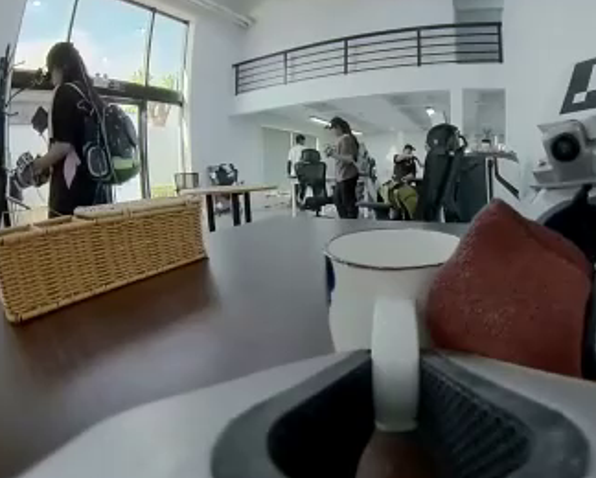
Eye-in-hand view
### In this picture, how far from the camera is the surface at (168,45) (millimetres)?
5333

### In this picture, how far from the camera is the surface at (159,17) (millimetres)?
4975

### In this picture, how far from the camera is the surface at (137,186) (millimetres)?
5586

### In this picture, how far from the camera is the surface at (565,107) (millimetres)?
107

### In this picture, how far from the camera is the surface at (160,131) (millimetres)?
5713

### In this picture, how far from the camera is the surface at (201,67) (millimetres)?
5831

